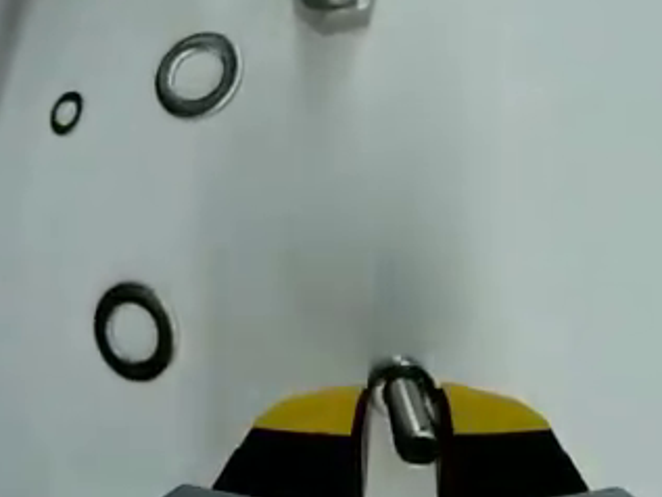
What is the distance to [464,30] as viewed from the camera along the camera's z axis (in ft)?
0.478

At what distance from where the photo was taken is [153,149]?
152 mm

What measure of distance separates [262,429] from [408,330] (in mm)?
69

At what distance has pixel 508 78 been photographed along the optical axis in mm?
144

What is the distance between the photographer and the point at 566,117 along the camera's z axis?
141 millimetres

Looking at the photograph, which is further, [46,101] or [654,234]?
[46,101]

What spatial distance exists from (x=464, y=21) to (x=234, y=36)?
8.8cm

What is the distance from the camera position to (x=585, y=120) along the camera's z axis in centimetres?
14.0

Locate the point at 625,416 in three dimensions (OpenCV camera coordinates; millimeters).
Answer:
(108, 68, 133)

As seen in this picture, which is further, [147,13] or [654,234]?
[147,13]

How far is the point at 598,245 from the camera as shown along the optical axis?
0.138 meters

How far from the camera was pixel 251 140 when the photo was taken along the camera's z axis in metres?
0.149

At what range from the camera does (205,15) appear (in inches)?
6.07

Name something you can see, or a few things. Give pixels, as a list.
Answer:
- small bolt (408, 406)

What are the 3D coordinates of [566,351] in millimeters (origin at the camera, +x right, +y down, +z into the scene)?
(81, 38, 137)

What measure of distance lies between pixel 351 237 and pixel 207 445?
91 mm

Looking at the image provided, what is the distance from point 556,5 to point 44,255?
9.16 inches
